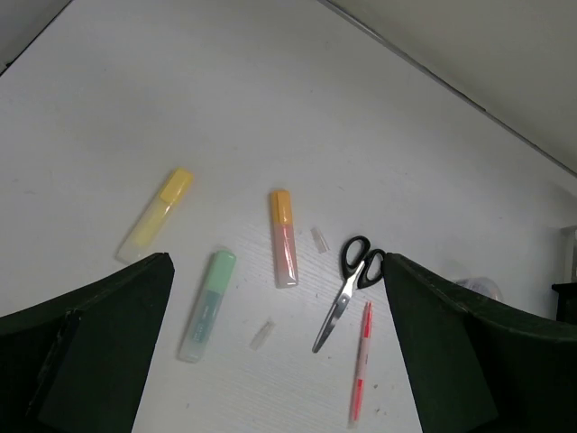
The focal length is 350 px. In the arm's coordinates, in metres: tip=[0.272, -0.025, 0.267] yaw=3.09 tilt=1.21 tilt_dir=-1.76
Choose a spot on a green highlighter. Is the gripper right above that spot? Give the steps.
Green highlighter: pixel (208, 306)
Going straight down, the gripper lands at: (207, 302)
Error right in the image: about 0.002 m
Error up in the image: about -0.004 m
Image right, in the arm's axes = (cos(yaw), sin(yaw)) = (cos(3.09), sin(3.09)) = (-0.999, 0.052)
Image up, in the arm's axes = (-sin(yaw), cos(yaw)) = (-0.052, -0.999)
Move = error right * image right + error up * image up = 0.002 * (-0.999, 0.052) + (-0.004) * (-0.052, -0.999) = (-0.002, 0.004) m
New position = tip + move = (0.272, -0.025) + (-0.002, 0.004) = (0.270, -0.021) m
Distance to move = sqrt((-0.002)^2 + 0.004^2) = 0.004 m
Lined up (within 0.02 m)? 0.004 < 0.02, so yes
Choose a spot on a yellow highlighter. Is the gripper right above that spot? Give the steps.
Yellow highlighter: pixel (155, 216)
Going straight down, the gripper lands at: (207, 302)
Error right in the image: about -0.060 m
Error up in the image: about 0.089 m
Image right, in the arm's axes = (cos(yaw), sin(yaw)) = (cos(3.09), sin(3.09)) = (-0.999, 0.052)
Image up, in the arm's axes = (-sin(yaw), cos(yaw)) = (-0.052, -0.999)
Move = error right * image right + error up * image up = -0.060 * (-0.999, 0.052) + 0.089 * (-0.052, -0.999) = (0.055, -0.092) m
New position = tip + move = (0.272, -0.025) + (0.055, -0.092) = (0.327, -0.117) m
Distance to move = sqrt(0.055^2 + (-0.092)^2) = 0.107 m
Lined up (within 0.02 m)? 0.107 >= 0.02, so no
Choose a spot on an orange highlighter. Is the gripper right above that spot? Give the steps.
Orange highlighter: pixel (284, 236)
Going straight down, the gripper lands at: (207, 302)
Error right in the image: about 0.086 m
Error up in the image: about 0.078 m
Image right, in the arm's axes = (cos(yaw), sin(yaw)) = (cos(3.09), sin(3.09)) = (-0.999, 0.052)
Image up, in the arm's axes = (-sin(yaw), cos(yaw)) = (-0.052, -0.999)
Move = error right * image right + error up * image up = 0.086 * (-0.999, 0.052) + 0.078 * (-0.052, -0.999) = (-0.090, -0.073) m
New position = tip + move = (0.272, -0.025) + (-0.090, -0.073) = (0.182, -0.098) m
Distance to move = sqrt((-0.090)^2 + (-0.073)^2) = 0.116 m
Lined up (within 0.02 m)? 0.116 >= 0.02, so no
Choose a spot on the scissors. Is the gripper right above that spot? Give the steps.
Scissors: pixel (351, 289)
Going straight down, the gripper lands at: (207, 302)
Error right in the image: about 0.176 m
Error up in the image: about 0.019 m
Image right, in the arm's axes = (cos(yaw), sin(yaw)) = (cos(3.09), sin(3.09)) = (-0.999, 0.052)
Image up, in the arm's axes = (-sin(yaw), cos(yaw)) = (-0.052, -0.999)
Move = error right * image right + error up * image up = 0.176 * (-0.999, 0.052) + 0.019 * (-0.052, -0.999) = (-0.177, -0.010) m
New position = tip + move = (0.272, -0.025) + (-0.177, -0.010) = (0.095, -0.035) m
Distance to move = sqrt((-0.177)^2 + (-0.010)^2) = 0.177 m
Lined up (within 0.02 m)? 0.177 >= 0.02, so no
